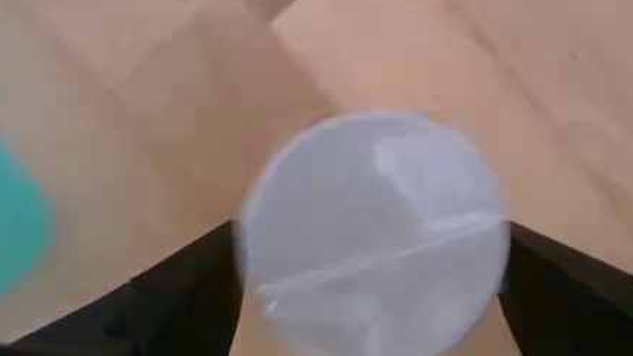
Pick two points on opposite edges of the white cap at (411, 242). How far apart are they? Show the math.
True size: about 5.2 cm
Edge pixels: (241, 242), (508, 242)
Size in pixels = 508 - 241 = 267 px
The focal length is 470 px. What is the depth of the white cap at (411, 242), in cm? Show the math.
Depth = focal length * true size / size in pixels = 470 * 5.2 / 267 = 9.2 cm
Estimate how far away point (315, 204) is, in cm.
8.8
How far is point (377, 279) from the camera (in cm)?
8.9
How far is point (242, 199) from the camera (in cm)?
15.0
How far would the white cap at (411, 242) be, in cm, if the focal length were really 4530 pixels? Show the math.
Depth = focal length * true size / size in pixels = 4530 * 5.2 / 267 = 88.2 cm
